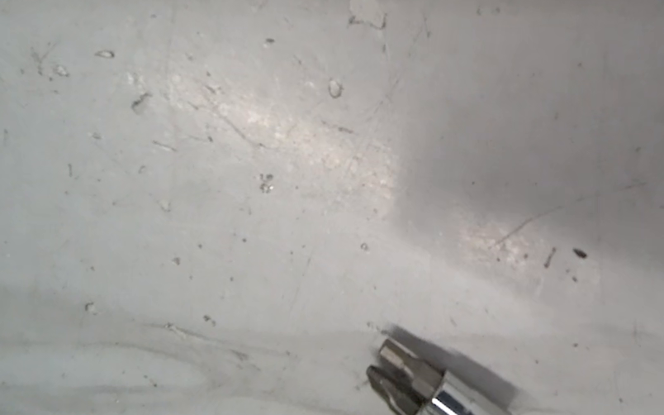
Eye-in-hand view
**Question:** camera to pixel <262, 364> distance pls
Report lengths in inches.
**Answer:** 6.5 inches

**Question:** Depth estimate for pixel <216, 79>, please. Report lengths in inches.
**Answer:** 5.3 inches

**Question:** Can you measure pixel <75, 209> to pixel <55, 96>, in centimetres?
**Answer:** 2.8 centimetres

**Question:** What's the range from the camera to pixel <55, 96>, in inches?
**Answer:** 6.0 inches

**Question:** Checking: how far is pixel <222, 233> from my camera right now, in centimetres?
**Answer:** 15.1 centimetres

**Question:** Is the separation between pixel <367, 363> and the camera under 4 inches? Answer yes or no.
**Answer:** no

